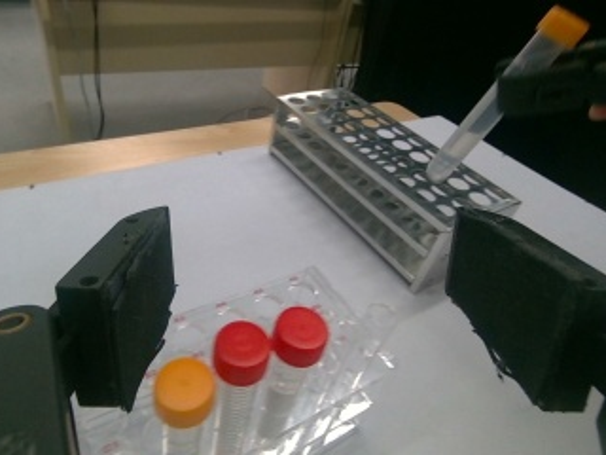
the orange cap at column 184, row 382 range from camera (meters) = 0.136
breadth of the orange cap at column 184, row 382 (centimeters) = 1.9
